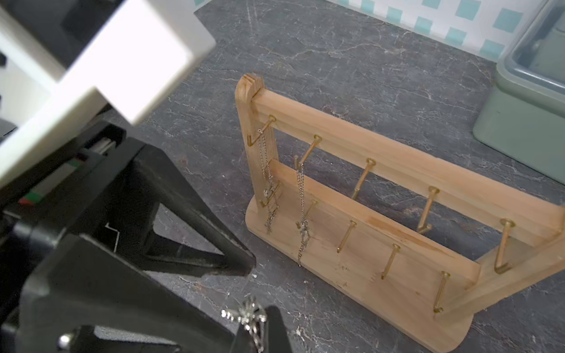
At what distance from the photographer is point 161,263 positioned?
164mm

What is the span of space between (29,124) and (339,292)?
31.3cm

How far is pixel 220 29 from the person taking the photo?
0.61 m

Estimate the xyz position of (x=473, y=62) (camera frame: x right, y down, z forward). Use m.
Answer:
(0.303, -0.171, 0.500)

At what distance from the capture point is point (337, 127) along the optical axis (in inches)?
8.41

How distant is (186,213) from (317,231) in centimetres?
23.1

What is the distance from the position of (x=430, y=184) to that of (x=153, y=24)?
7.13 inches

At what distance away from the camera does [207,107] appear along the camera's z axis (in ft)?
1.62

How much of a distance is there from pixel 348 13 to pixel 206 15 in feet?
1.00

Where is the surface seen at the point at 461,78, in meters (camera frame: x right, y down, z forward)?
(0.275, -0.142, 0.483)

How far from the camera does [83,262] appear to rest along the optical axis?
90 millimetres

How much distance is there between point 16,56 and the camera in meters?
0.07

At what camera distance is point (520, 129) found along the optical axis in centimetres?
36.0

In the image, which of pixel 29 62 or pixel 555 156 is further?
pixel 555 156

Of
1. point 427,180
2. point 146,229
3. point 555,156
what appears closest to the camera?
point 146,229

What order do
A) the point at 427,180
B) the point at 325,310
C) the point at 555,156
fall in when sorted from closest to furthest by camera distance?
1. the point at 427,180
2. the point at 325,310
3. the point at 555,156

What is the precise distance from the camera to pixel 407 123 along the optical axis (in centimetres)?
44.6

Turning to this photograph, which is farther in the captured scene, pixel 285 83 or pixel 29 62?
pixel 285 83

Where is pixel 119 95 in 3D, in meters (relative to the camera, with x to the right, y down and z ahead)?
(-0.044, -0.020, 0.076)

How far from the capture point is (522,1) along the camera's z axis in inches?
18.29

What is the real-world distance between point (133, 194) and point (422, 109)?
1.416ft

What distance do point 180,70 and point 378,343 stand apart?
31.6cm
